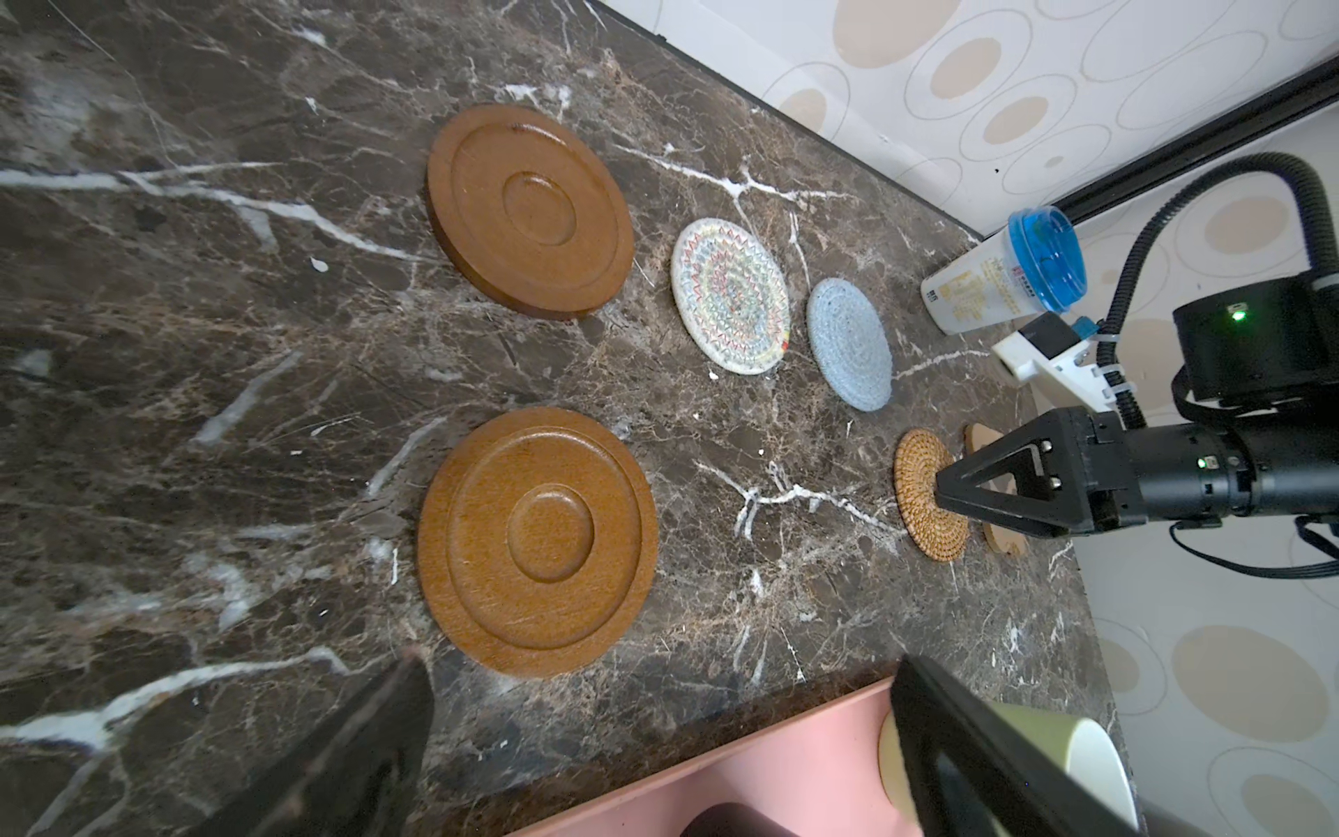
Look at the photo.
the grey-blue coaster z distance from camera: 38.3 cm.
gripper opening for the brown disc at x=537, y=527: 10.7 cm.
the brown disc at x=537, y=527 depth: 21.2 cm.
